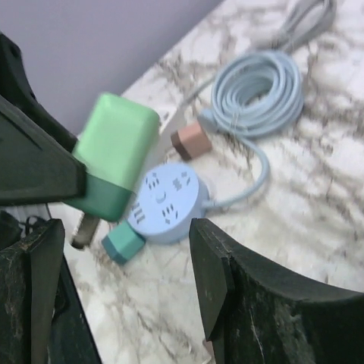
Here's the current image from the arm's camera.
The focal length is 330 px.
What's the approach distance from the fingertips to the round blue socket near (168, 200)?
about 16.8 cm
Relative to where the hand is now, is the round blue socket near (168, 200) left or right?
right
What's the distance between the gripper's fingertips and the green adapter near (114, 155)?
about 4.0 cm
